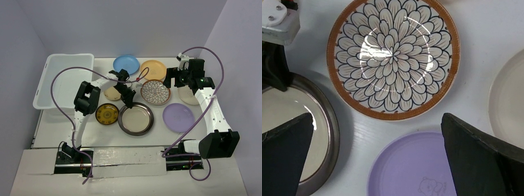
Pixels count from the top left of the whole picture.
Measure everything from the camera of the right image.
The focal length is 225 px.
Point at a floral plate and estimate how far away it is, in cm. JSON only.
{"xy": [393, 52], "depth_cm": 36.5}
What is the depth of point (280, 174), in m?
0.103
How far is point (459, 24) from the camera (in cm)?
35.0
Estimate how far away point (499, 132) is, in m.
0.332
